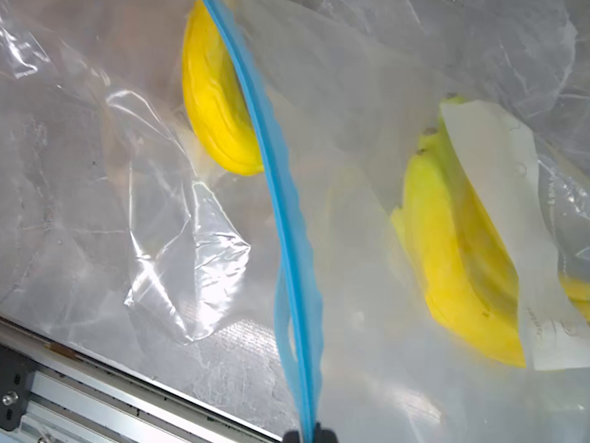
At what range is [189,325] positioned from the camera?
0.397 metres

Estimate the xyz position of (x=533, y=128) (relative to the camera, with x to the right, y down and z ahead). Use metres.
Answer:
(0.188, -0.069, 0.323)

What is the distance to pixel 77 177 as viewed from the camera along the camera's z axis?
0.420 metres

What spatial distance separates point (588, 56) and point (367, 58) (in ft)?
0.555

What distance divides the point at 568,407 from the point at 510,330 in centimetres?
12.3

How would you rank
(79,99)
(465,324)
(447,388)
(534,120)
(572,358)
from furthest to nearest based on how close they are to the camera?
(79,99) → (447,388) → (534,120) → (465,324) → (572,358)

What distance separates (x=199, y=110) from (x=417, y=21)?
191 mm

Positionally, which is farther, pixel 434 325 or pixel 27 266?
pixel 27 266

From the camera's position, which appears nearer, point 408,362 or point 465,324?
point 465,324

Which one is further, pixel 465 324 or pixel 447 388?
pixel 447 388

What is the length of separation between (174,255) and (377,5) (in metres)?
0.273

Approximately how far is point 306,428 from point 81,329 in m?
0.397

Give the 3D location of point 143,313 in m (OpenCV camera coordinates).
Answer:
(-0.144, 0.081, 0.408)

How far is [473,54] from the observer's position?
0.332 meters

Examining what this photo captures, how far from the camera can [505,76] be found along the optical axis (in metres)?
0.327

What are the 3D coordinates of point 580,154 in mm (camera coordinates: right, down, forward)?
(221, -48, 316)

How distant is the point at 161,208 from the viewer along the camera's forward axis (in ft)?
1.311

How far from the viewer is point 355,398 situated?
363 mm

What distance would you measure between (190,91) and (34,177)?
9.09 inches

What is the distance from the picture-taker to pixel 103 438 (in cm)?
42.3

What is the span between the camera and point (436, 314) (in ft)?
0.935

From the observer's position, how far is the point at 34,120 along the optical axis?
42.8 centimetres

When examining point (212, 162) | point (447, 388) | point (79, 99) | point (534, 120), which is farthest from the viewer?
point (79, 99)
